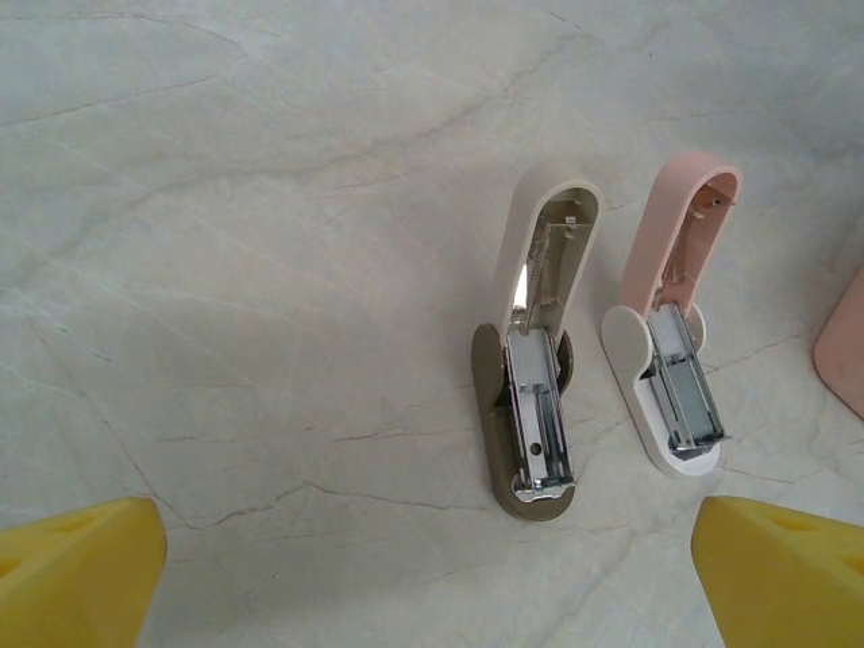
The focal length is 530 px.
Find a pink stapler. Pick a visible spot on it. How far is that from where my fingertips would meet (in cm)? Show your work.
Where the fingertips would meet: at (428, 526), depth ≈ 9.3 cm
Pink stapler: at (652, 334), depth ≈ 18.9 cm
Forward = object depth - fingertip depth = 18.9 - 9.3 = 9.6 cm
Right of the fingertips ≈ 8.1 cm
Down from the fingertips ≈ -3.2 cm
Distance = sqrt(forward^2 + right^2 + down^2) = sqrt(9.6^2 + 8.1^2 + (-3.2)^2) = 13.0 cm
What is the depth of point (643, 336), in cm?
18.5
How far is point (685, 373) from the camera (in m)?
0.191
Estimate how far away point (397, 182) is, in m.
0.215
